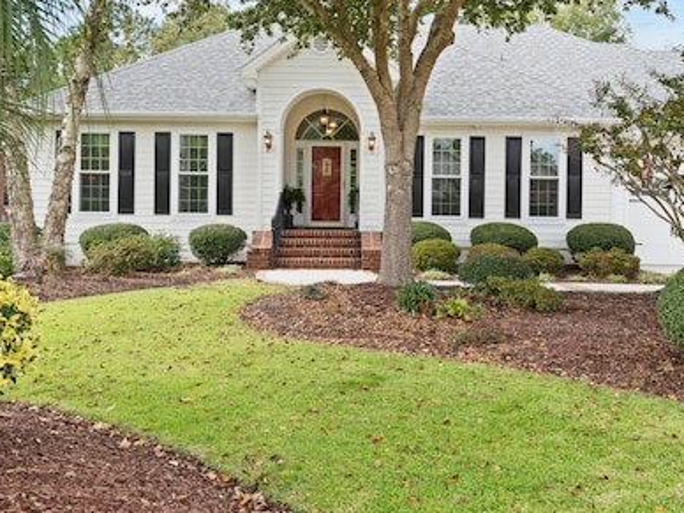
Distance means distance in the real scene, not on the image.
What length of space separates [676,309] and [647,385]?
898mm

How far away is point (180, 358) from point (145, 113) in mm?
10424

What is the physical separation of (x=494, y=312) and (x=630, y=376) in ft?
9.75

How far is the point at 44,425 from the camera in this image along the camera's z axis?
4.93 meters

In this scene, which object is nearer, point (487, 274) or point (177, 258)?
point (487, 274)

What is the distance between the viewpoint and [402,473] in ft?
14.1

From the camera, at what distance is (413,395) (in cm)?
582

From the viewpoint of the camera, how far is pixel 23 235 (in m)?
13.1

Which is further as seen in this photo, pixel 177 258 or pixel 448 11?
pixel 177 258

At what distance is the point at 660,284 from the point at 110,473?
39.0 feet

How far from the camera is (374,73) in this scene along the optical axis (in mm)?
11065

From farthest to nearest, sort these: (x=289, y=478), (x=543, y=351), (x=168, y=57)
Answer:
1. (x=168, y=57)
2. (x=543, y=351)
3. (x=289, y=478)

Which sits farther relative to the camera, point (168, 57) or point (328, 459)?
point (168, 57)

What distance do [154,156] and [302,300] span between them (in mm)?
8366

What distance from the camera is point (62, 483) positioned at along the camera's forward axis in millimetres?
3620

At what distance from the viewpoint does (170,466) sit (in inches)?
174

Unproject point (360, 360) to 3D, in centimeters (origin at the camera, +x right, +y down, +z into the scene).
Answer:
(20, 105, 702)

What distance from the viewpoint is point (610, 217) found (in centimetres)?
1614

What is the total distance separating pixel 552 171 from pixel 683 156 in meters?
6.31

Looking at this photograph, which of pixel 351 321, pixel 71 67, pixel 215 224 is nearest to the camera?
pixel 71 67

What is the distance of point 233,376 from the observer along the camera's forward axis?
21.4 ft

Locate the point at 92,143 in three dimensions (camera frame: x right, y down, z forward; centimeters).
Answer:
(-603, -276, 1684)

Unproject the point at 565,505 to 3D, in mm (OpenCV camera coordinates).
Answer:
(1254, 1391, 3827)
